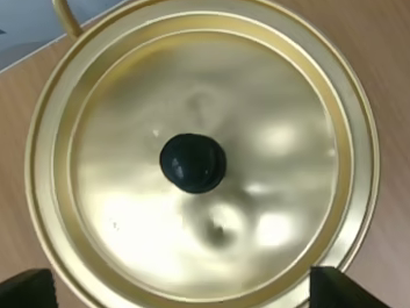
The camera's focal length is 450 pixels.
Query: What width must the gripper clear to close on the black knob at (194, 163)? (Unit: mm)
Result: 30 millimeters
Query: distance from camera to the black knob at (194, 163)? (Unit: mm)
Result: 188 millimeters
